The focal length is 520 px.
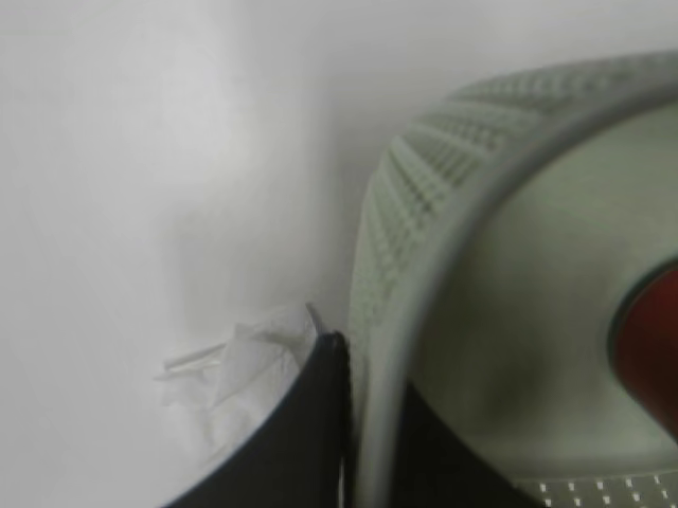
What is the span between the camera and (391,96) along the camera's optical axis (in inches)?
7.18

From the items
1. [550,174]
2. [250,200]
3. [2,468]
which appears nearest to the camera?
[550,174]

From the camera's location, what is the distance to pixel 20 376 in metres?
0.198

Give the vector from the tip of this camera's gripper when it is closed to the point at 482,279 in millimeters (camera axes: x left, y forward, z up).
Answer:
(-44, 51, 19)

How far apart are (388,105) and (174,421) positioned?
0.148 m

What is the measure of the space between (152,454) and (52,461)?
1.53 inches

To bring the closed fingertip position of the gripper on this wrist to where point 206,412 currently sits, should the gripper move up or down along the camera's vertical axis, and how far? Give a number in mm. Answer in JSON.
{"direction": "down", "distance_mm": 35}

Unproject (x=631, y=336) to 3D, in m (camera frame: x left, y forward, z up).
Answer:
(-0.098, 0.177, -0.033)

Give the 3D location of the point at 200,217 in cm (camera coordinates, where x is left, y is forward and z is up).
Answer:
(5.1, 18.8, 0.8)

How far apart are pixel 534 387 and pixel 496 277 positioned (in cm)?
4.5

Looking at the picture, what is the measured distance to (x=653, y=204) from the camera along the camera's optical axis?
0.558 feet

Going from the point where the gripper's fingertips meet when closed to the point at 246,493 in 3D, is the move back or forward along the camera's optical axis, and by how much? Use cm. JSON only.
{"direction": "back", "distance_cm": 5.7}

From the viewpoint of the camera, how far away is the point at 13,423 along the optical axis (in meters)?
0.203

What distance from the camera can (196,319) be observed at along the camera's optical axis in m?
0.199

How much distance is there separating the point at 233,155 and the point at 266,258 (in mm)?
40

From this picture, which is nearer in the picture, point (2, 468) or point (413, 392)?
point (413, 392)

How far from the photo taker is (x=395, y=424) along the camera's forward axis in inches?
3.19

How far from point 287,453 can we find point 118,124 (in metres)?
0.142

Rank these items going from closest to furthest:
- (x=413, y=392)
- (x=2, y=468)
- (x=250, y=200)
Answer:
(x=413, y=392) < (x=250, y=200) < (x=2, y=468)

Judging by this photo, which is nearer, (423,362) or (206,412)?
(423,362)

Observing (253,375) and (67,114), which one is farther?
(253,375)

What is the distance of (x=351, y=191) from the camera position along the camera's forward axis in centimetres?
19.0

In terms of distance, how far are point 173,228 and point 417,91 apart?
0.100 m

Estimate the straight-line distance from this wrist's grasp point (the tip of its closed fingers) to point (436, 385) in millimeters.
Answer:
65

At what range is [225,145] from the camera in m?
0.182

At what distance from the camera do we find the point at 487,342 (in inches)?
6.97

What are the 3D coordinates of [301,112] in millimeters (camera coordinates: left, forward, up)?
(14, 181, 44)
